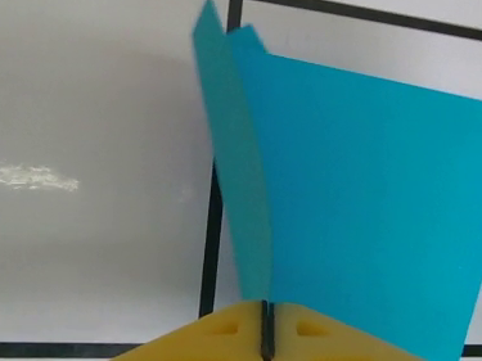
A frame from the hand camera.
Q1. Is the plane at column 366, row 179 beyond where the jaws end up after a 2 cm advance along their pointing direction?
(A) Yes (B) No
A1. (A) Yes

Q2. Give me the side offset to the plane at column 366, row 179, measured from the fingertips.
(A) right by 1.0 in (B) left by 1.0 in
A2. (A) right by 1.0 in

